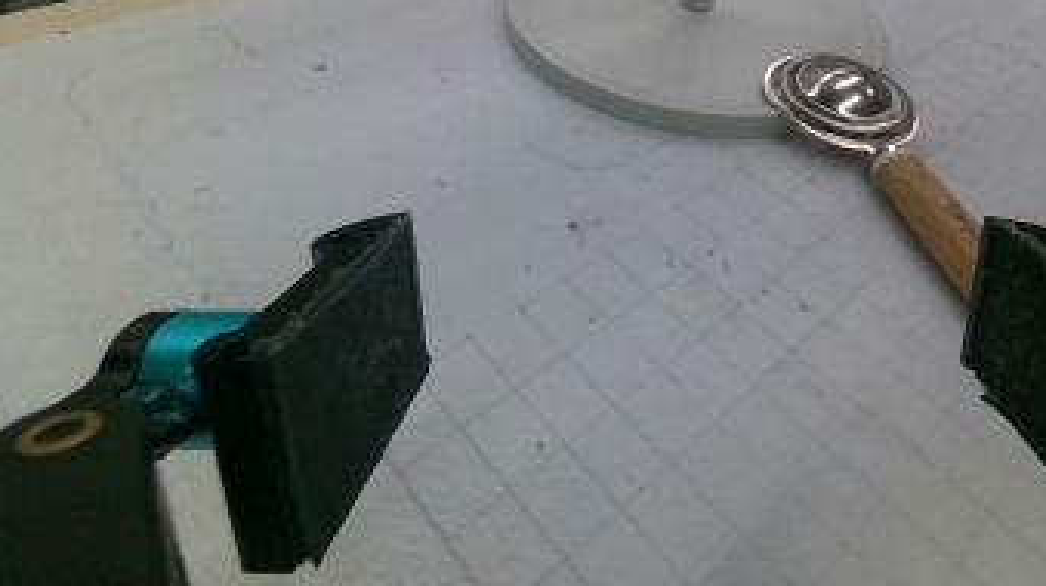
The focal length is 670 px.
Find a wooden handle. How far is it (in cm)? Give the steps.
Pixel: (942, 223)
Edge pixels: (917, 233), (958, 201)
Span in the image = √((958 - 917)² + (233 - 201)²) = 52 px
Real span ≈ 2.0 cm
Depth = focal length · real span / span in the image = 670 · 2.0 / 52 = 25.8 cm
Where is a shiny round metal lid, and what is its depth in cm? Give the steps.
Pixel: (828, 90)
Edge pixels: (765, 76), (914, 126)
Span in the image = √((914 - 765)² + (126 - 76)²) = 157 px
Real span ≈ 7.2 cm
Depth = focal length · real span / span in the image = 670 · 7.2 / 157 = 30.7 cm
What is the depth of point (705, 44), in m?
0.340
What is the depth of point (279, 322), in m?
0.065
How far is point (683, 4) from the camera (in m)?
0.365
